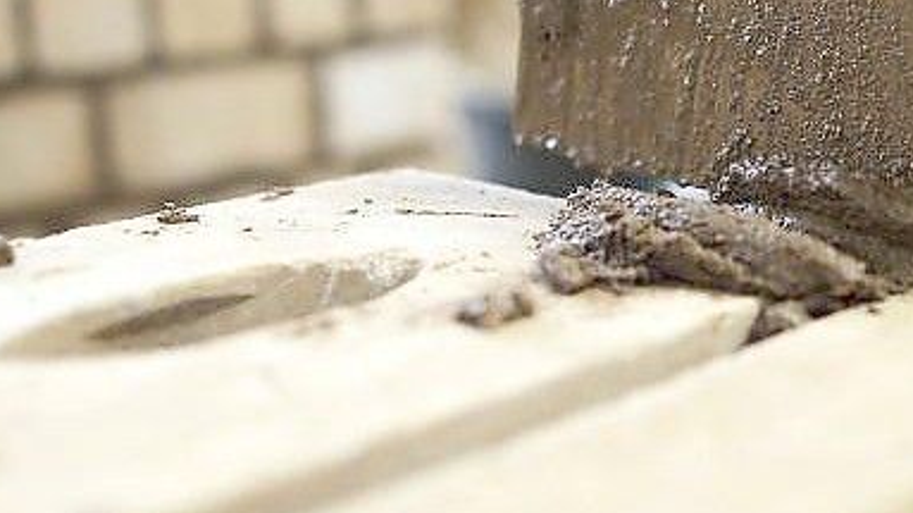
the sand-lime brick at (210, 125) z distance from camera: 235.7 centimetres
